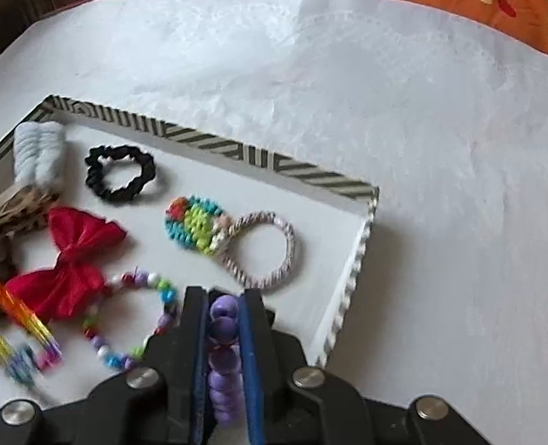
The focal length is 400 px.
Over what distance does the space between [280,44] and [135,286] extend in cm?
27.0

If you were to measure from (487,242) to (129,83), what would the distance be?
0.386m

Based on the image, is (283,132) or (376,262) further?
(283,132)

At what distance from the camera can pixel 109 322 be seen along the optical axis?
25.3cm

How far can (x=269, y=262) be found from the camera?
0.283 meters

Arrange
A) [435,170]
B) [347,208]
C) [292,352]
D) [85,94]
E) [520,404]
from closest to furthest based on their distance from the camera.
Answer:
[292,352] → [520,404] → [347,208] → [435,170] → [85,94]

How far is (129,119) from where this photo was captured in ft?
1.080

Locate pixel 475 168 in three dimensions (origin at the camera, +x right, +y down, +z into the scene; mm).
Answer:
(185, -46, 330)

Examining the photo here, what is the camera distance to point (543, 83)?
1.125 feet

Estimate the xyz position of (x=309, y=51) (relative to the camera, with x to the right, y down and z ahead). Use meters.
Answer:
(0.039, -0.167, 0.368)

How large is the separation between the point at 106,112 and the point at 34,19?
47.8 centimetres

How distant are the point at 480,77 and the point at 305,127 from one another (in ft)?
0.626

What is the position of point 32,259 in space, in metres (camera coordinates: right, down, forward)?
(-0.191, 0.032, 0.277)

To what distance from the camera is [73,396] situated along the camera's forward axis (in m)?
0.221

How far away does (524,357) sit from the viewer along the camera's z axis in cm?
23.7

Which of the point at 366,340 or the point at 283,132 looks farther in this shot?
the point at 283,132

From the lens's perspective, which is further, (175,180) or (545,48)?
(545,48)

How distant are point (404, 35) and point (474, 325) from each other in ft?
0.919

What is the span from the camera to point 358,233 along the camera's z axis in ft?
0.968

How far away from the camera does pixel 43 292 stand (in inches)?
9.45

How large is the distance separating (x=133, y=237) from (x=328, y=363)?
0.170 metres

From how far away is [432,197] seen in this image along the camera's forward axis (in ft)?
1.039

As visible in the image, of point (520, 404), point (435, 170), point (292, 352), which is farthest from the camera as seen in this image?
point (435, 170)
